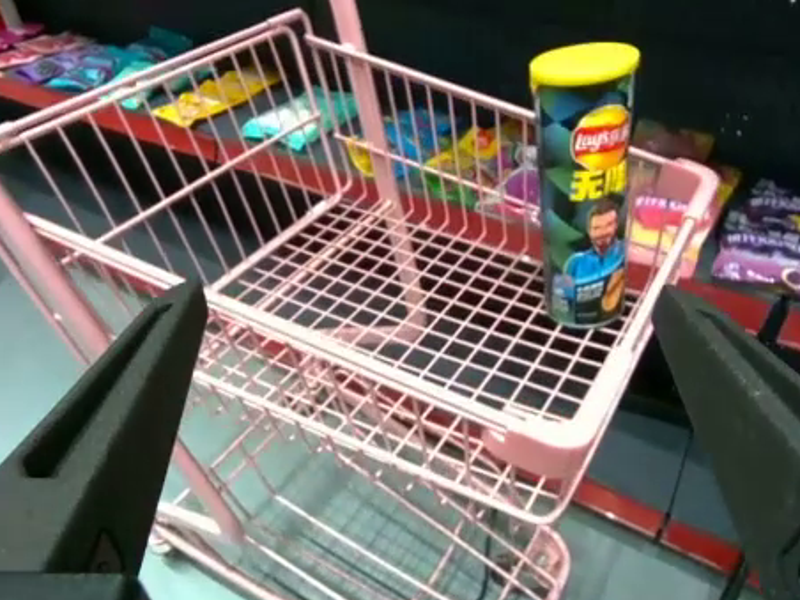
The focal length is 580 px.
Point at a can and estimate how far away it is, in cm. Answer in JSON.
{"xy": [581, 76], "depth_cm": 35.4}
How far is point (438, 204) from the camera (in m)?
0.798
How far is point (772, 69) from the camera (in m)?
0.746
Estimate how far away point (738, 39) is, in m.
0.745
